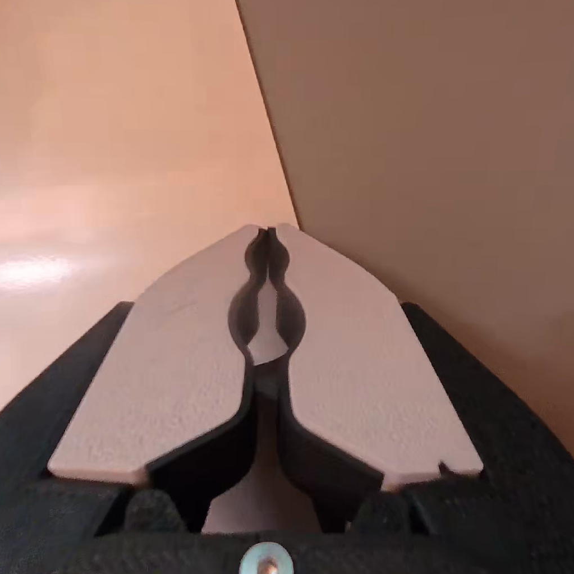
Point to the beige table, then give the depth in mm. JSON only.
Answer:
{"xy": [460, 73], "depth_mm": 152}

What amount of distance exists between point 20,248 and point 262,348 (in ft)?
0.288

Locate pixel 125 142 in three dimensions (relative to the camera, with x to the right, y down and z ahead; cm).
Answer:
(-5.6, -5.0, 15.0)

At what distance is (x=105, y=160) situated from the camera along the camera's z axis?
15.0 cm

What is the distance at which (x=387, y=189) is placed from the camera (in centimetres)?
15.0

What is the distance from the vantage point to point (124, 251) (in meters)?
0.148

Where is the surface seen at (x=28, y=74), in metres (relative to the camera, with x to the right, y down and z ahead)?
(-0.091, -0.075, 0.151)

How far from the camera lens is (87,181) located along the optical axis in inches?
5.88

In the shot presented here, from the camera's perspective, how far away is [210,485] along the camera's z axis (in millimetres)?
73

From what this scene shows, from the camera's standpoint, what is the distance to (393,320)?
9.4cm

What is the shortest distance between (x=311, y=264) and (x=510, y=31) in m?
0.116

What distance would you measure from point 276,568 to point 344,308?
52mm

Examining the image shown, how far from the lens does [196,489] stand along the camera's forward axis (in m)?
0.071

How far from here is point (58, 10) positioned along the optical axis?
0.498 feet
